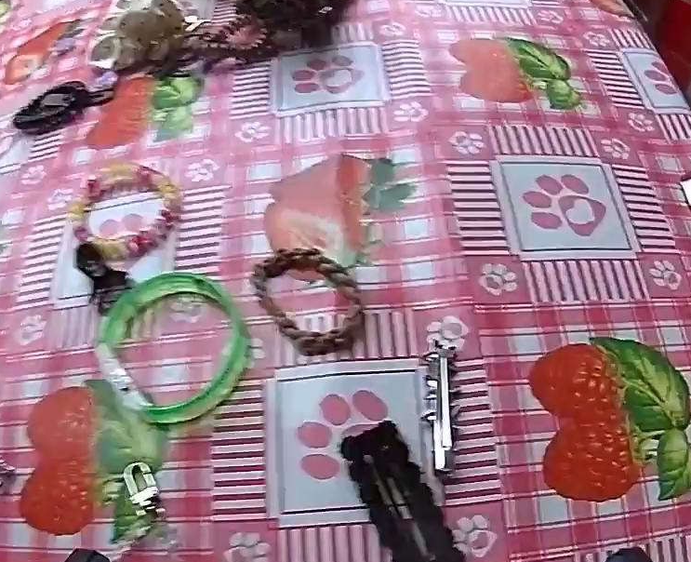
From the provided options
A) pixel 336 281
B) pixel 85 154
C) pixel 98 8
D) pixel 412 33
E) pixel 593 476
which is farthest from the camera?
pixel 98 8

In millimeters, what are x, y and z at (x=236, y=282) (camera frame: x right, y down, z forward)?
(-56, 0, 292)

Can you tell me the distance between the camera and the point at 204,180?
331 millimetres

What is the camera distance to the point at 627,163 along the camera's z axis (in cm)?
32.1

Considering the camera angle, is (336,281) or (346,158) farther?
(346,158)

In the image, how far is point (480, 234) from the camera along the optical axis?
0.295m

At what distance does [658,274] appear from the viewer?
27.9cm

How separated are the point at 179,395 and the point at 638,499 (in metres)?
0.221

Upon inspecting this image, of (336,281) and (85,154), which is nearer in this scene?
(336,281)

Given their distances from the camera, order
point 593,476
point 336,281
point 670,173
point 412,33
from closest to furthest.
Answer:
point 593,476, point 336,281, point 670,173, point 412,33

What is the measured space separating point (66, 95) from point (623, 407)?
0.421 meters

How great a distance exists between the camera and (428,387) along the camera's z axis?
255 mm

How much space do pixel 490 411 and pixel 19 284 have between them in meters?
0.275

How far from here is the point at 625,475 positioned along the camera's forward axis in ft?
0.742

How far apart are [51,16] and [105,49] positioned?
0.154m

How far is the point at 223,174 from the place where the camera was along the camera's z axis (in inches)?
13.07

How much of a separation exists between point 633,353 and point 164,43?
378mm

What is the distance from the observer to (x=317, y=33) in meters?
0.393

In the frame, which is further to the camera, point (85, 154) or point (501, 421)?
point (85, 154)

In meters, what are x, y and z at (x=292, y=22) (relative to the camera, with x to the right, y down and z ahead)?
(-0.037, -0.184, 0.374)

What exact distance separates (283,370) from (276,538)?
0.078 metres

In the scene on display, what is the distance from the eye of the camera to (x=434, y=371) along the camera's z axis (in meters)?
0.255

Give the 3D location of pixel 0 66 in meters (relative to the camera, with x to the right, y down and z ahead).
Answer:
(-0.321, -0.220, 0.447)
